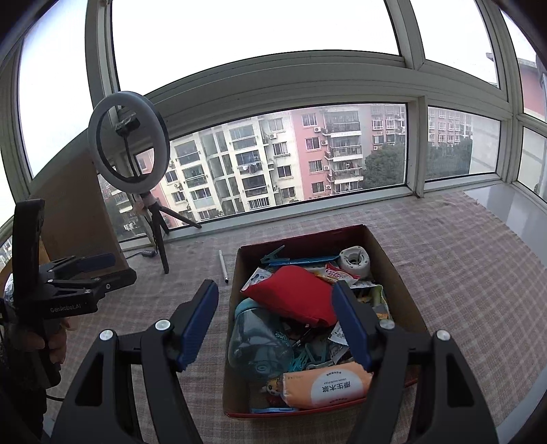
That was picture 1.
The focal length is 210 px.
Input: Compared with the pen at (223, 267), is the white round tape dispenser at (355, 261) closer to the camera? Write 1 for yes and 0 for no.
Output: 1
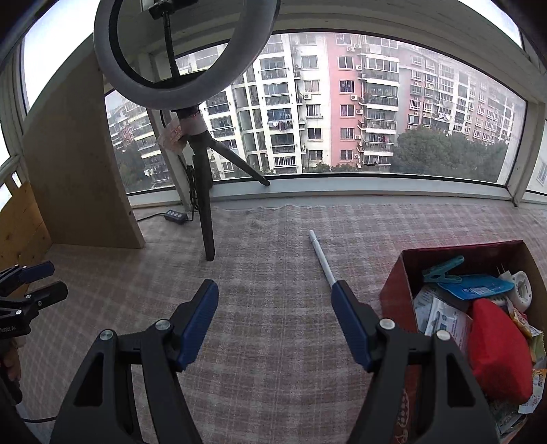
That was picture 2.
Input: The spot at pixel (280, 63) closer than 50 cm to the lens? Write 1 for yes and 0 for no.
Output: 1
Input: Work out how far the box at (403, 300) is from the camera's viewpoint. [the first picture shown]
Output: approx. 24.7 cm
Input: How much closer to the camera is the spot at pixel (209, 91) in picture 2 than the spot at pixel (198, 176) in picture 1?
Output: 40.8 cm
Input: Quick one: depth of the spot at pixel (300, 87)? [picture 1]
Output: approx. 40.4 cm
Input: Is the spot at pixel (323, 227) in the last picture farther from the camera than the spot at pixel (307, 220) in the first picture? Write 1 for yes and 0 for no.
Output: 0
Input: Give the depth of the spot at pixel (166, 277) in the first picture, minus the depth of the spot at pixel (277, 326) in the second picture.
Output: 26.6 cm
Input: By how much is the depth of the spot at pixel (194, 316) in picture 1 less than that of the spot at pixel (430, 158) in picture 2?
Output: 26.1 cm
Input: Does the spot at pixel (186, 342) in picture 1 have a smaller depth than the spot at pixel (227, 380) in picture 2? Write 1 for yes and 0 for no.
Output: 1
